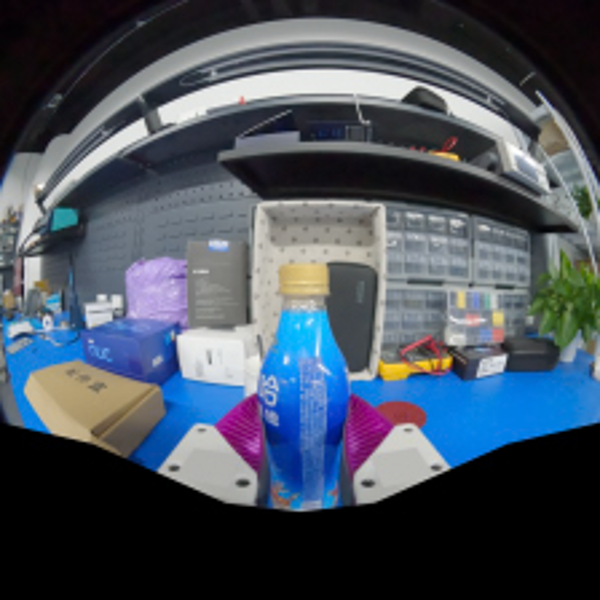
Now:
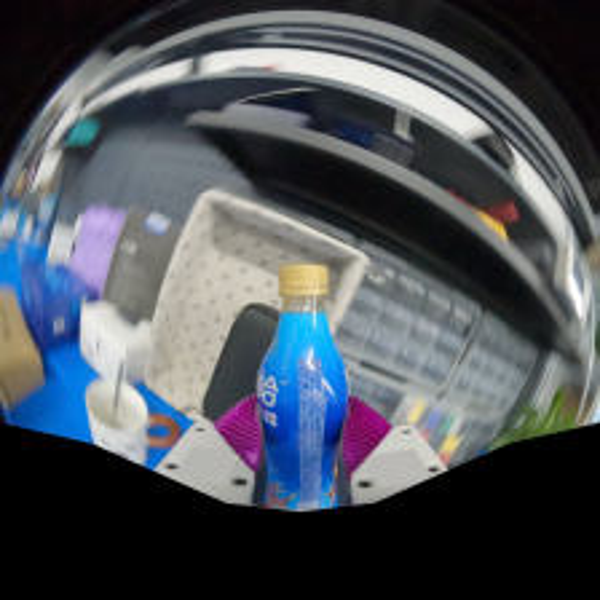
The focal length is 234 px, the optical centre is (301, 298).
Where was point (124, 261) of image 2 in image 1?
[200, 285]
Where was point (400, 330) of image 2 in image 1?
[422, 249]
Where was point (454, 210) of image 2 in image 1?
[419, 157]
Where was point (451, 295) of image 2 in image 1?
[443, 212]
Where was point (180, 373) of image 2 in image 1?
hidden
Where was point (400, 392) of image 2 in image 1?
[443, 292]
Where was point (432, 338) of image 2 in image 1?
[445, 245]
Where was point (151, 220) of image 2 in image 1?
[212, 244]
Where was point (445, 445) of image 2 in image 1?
[494, 319]
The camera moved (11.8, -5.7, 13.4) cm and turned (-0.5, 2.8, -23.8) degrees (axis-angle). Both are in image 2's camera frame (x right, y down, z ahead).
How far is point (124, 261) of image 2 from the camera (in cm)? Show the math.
Match in image 1: (200, 285)
Lens distortion: too large to triangulate
Estimated depth ≈ 33.8 cm
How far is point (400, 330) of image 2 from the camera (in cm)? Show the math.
Match in image 1: (422, 249)
Lens distortion: too large to triangulate
Estimated depth ≈ 37.7 cm
